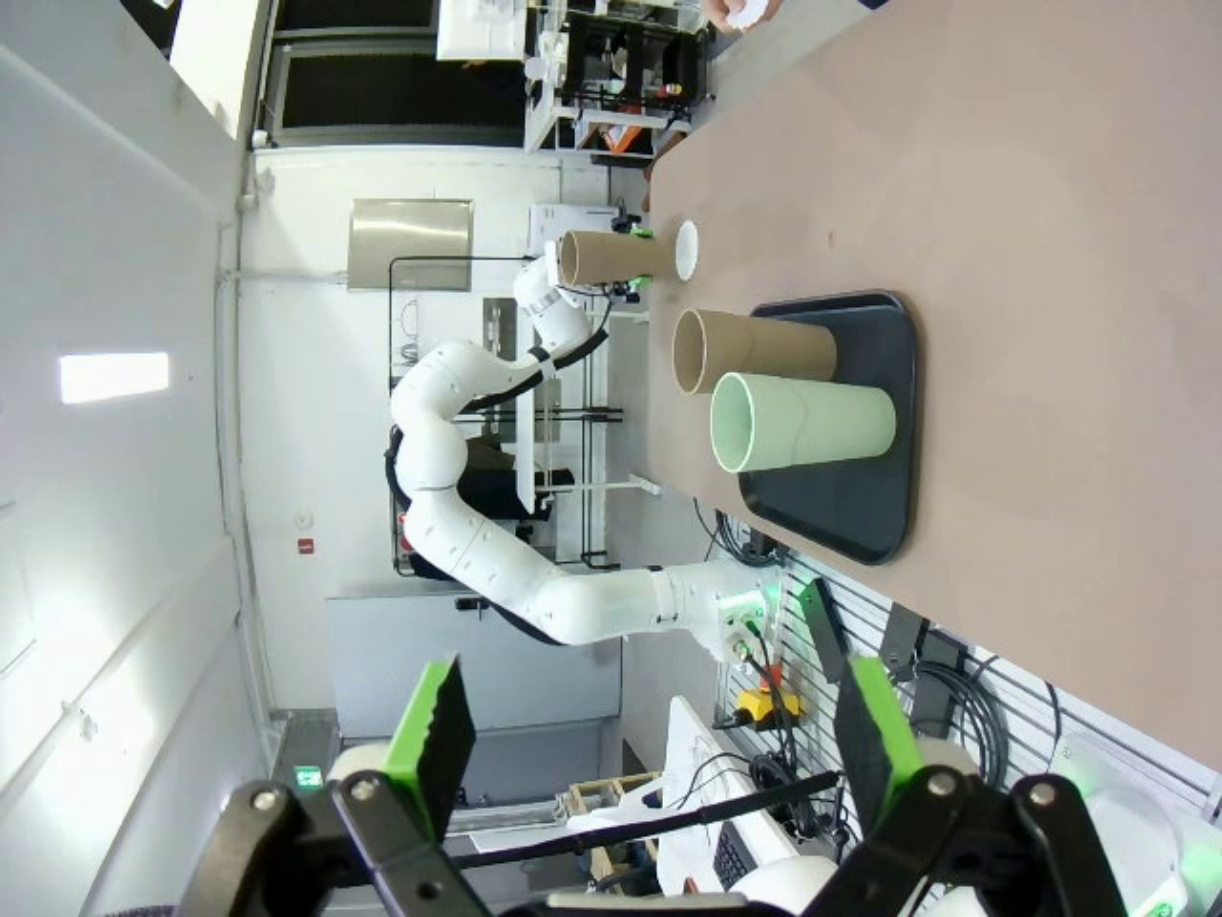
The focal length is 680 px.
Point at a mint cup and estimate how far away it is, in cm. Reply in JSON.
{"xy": [770, 421], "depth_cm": 55.0}
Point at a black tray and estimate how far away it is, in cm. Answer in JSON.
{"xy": [850, 507], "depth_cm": 68.0}
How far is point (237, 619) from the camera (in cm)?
387.5
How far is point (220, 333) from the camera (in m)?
3.708
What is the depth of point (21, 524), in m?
1.721
